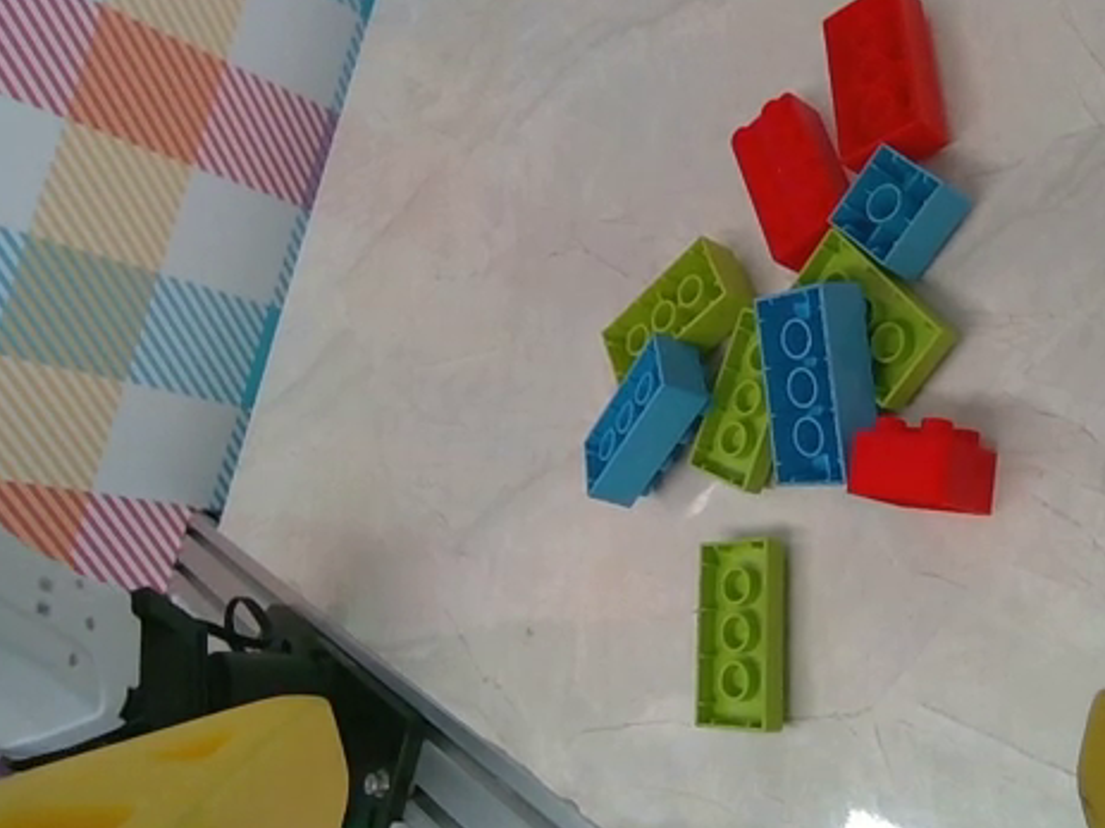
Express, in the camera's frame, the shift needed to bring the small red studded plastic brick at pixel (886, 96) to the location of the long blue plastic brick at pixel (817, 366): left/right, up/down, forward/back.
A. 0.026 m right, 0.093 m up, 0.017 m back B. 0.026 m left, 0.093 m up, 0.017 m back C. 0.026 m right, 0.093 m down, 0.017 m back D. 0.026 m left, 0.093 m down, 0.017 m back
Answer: D
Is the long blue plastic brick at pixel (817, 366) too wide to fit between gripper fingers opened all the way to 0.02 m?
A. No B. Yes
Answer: B
